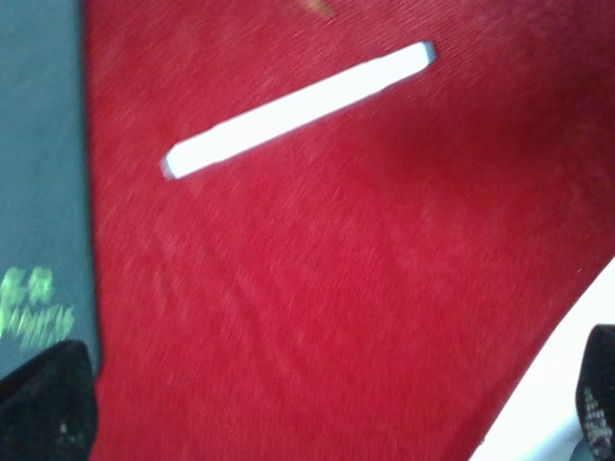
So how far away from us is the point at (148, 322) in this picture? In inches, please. The depth is 13 inches.
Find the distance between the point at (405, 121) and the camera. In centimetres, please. It's roughly 33 centimetres from the lens.
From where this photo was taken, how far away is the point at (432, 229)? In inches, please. It's 13 inches away.
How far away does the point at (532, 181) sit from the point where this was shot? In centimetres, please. I'd say 34 centimetres.
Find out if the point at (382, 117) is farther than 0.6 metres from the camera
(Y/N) N
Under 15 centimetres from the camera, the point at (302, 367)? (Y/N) N
